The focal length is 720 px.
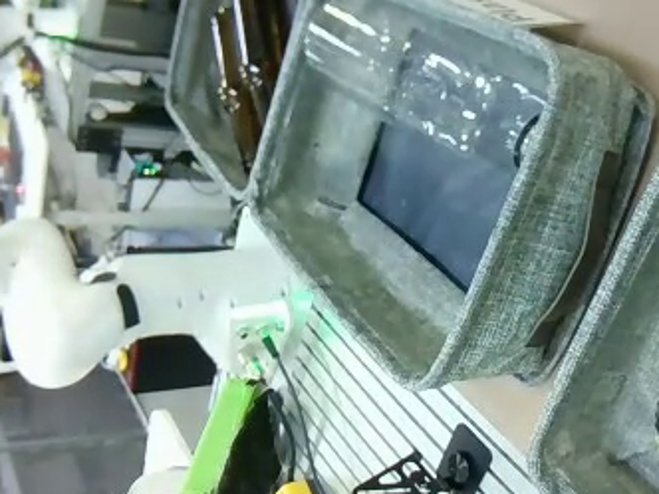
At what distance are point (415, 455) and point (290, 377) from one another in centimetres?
29.0

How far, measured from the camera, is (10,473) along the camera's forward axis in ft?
11.178

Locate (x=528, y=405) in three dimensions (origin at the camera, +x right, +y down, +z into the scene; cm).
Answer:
(13.9, 11.4, 49.0)

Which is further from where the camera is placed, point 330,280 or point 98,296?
point 98,296

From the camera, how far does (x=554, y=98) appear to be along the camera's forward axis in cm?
34.7

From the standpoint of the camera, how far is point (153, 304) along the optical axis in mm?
959

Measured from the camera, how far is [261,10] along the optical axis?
747mm

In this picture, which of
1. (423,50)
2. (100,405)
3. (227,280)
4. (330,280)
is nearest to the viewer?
(423,50)

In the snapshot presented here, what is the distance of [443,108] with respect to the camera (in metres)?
0.489

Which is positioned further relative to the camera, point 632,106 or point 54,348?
point 54,348

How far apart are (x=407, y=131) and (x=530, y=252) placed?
0.226 meters

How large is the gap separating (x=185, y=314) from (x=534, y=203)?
2.285 ft

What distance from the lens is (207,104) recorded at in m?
0.885

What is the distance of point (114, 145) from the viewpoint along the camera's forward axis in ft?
7.993

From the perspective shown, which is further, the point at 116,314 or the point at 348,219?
the point at 116,314

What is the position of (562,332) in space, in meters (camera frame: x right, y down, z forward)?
(0.151, 0.057, 0.451)

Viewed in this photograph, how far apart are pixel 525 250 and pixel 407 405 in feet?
1.574

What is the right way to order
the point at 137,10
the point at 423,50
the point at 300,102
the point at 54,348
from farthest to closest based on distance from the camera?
the point at 137,10 → the point at 54,348 → the point at 300,102 → the point at 423,50

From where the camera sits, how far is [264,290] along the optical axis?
1018 millimetres

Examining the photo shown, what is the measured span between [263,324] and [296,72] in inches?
19.62

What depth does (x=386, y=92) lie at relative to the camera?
0.513 m

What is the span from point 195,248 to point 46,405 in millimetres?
3276

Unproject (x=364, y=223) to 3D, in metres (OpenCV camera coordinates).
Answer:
(0.029, -0.020, 0.617)
